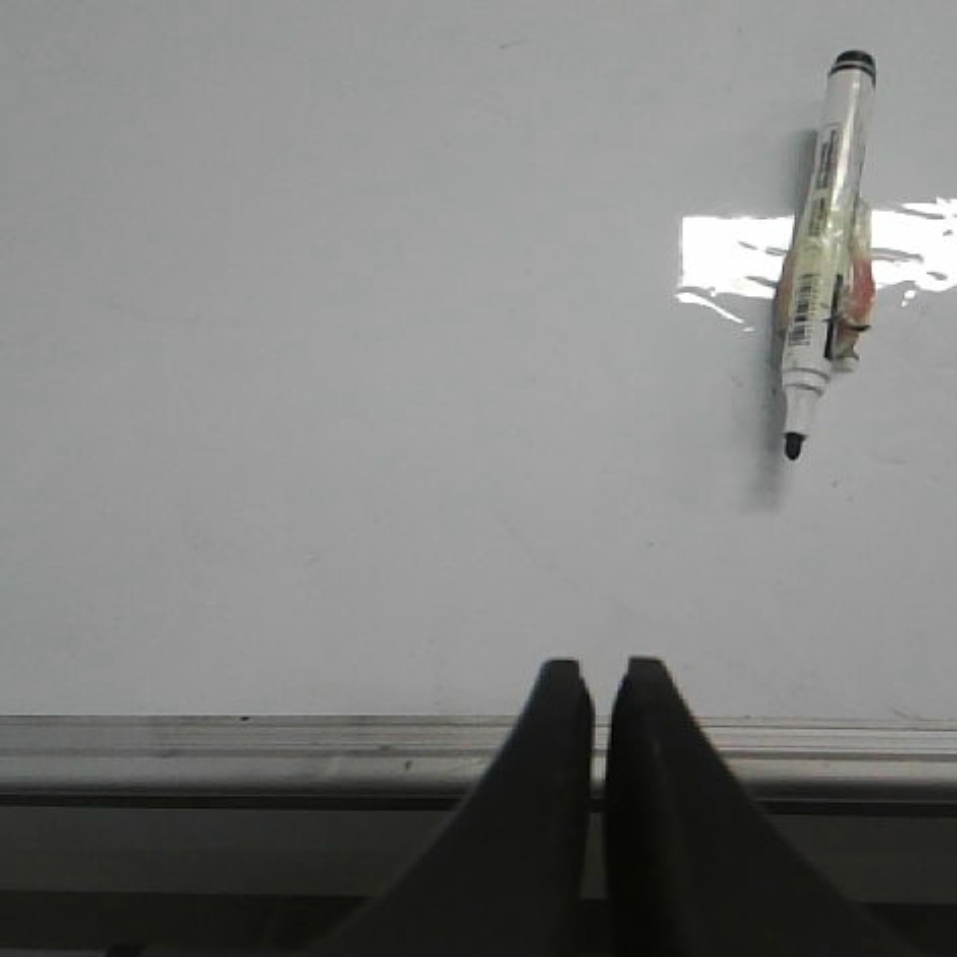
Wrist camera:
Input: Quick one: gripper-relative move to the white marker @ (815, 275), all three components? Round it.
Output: right 0.07 m, up 0.01 m, forward 0.20 m
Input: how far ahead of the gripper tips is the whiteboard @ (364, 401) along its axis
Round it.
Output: 0.20 m
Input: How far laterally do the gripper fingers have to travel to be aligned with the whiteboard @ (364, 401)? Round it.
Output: left 0.07 m
